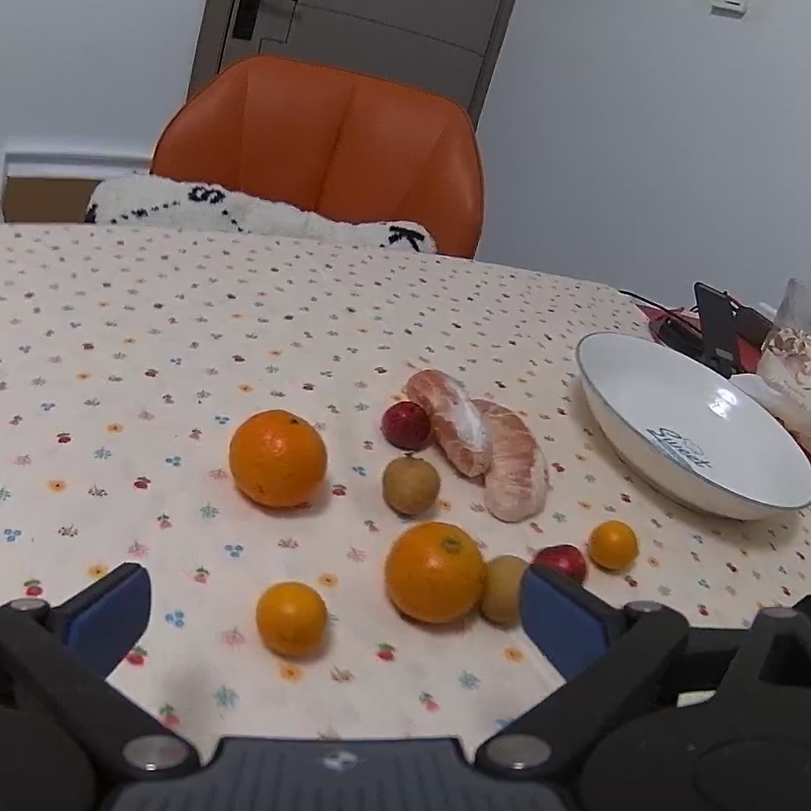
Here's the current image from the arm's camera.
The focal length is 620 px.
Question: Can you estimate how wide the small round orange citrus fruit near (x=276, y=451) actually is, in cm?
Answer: Probably around 4.1 cm.

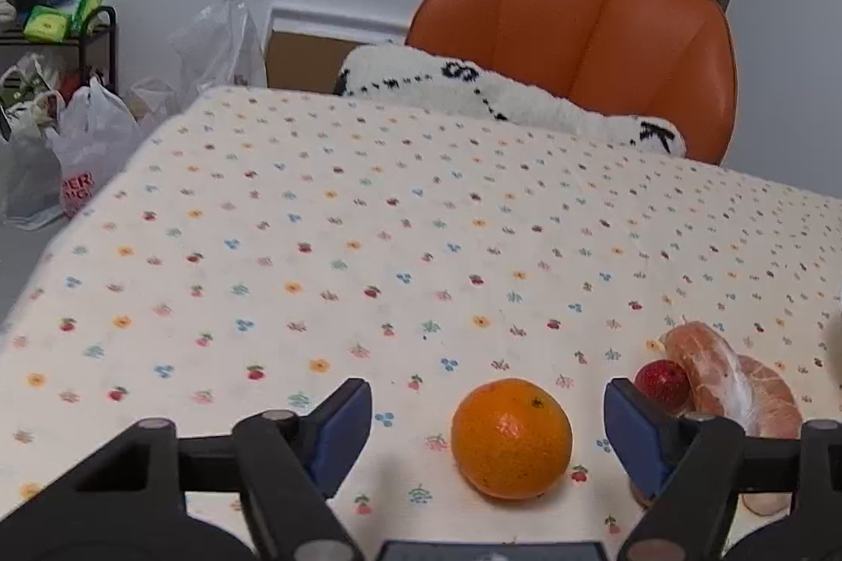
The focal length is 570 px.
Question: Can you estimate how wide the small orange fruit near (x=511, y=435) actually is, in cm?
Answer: Probably around 4.1 cm.

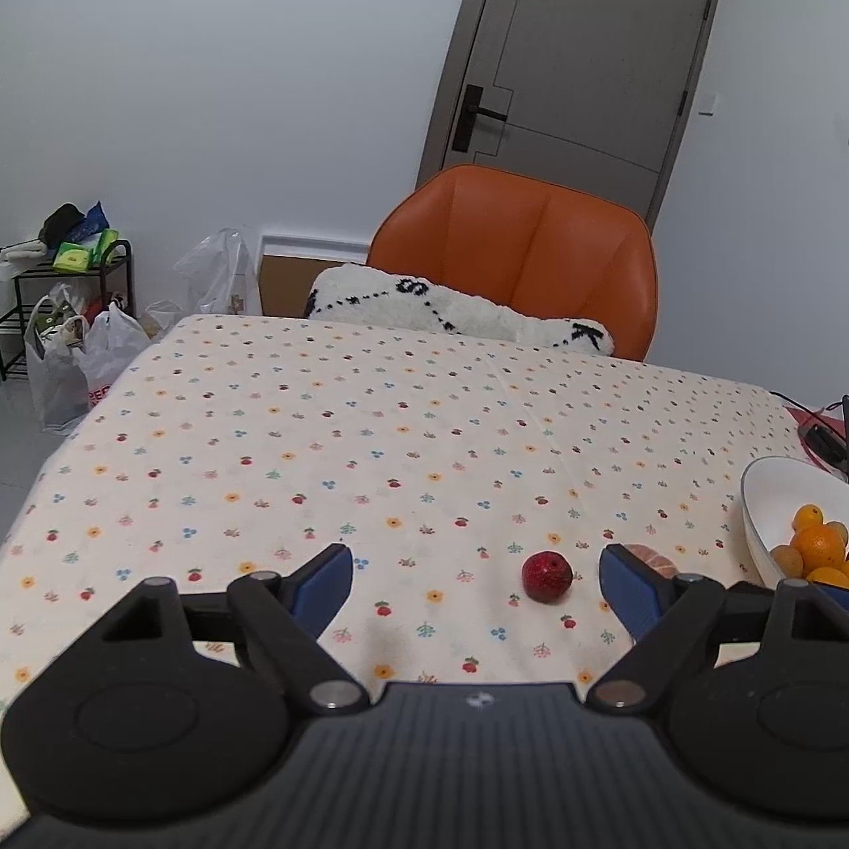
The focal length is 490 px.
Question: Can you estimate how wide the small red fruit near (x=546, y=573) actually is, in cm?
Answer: Probably around 2.4 cm.

